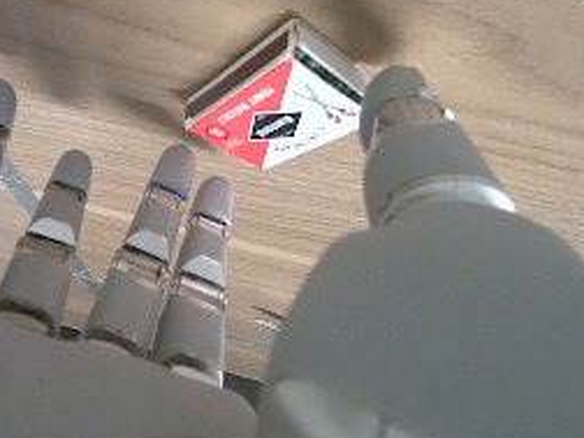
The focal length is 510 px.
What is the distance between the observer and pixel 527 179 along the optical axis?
7.73 inches

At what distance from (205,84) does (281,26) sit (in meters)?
0.039

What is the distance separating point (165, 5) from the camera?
14.3 centimetres

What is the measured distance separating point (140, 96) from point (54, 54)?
0.033 m

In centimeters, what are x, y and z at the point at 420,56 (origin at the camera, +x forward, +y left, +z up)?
(15.1, -3.2, 4.0)

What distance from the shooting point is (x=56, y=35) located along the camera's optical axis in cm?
15.9

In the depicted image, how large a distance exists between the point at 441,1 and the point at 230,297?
298mm

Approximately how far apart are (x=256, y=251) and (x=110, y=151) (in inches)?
4.31

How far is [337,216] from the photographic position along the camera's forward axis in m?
0.244

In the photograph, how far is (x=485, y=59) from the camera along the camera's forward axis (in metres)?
0.149

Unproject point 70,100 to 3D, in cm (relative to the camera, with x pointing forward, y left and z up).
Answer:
(19.2, 8.8, 4.4)

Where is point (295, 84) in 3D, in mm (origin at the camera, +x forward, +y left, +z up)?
(149, 0, 35)

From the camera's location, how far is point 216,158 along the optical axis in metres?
0.216

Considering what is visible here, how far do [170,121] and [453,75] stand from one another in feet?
0.321

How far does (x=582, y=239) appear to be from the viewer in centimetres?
22.7

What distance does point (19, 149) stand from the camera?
0.778 feet

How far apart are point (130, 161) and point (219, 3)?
0.356ft

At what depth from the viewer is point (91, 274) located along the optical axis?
0.430m
